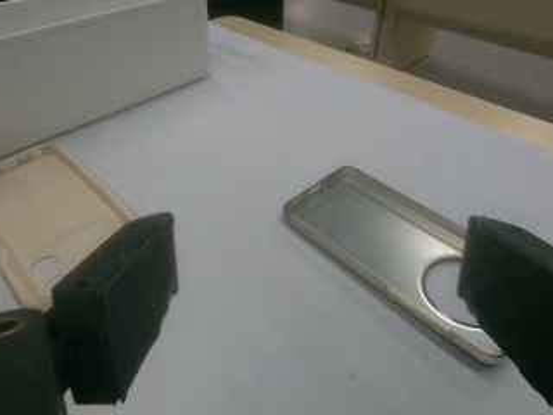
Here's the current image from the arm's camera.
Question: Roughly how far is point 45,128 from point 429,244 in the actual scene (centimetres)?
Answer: 34.1 cm

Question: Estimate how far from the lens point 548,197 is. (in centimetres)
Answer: 29.6 cm

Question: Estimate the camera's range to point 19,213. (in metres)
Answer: 0.285 m

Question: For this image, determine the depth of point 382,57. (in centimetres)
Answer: 187.3 cm

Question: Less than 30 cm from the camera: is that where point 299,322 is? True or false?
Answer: true

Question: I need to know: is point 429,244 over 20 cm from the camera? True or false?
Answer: true

